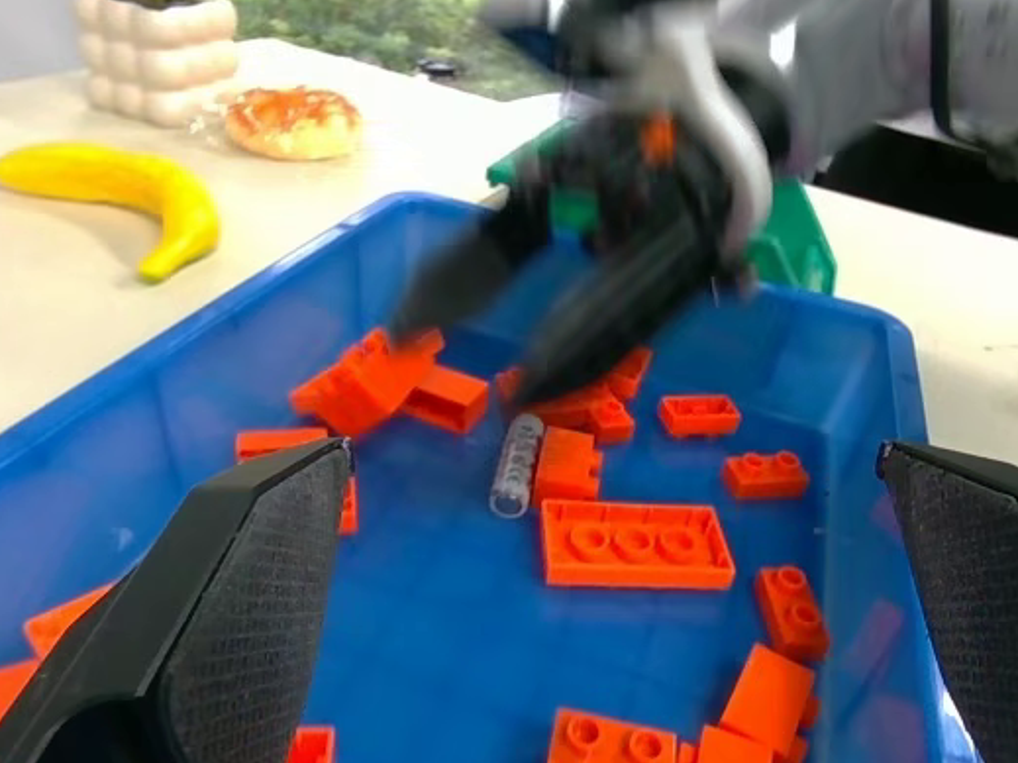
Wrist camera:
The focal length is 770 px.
> Estimate the actual length of the orange plastic block at (597, 544). Give it in cm. Answer in JSON.
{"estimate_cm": 6.1}
> What's the distance from my viewpoint to the banana? Give it in cm. Answer in JSON.
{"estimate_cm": 42.8}
> depth of the orange plastic block at (597, 544)
Give it in cm. Answer in JSON.
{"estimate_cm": 25.0}
